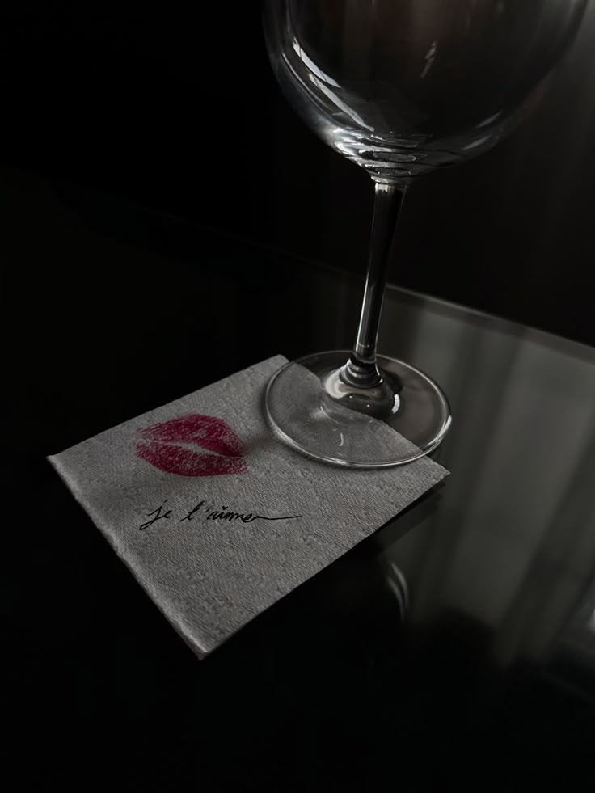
**Question:** Which one's further back, the glass base located at x=356, y=411 or the black ink writing located at x=213, y=515?
1. the black ink writing
2. the glass base
**Answer:** 2

**Question:** Please determine whether the white napkin located at x=227, y=504 is closer to the camera than the point at x=155, y=5.
1. No
2. Yes
**Answer:** 2

**Question:** Along the viewing direction, how far away is the glass stem located at x=375, y=287?
1. 101.1 centimeters
2. 169.0 centimeters
3. 60.5 centimeters
4. 36.2 centimeters
**Answer:** 4

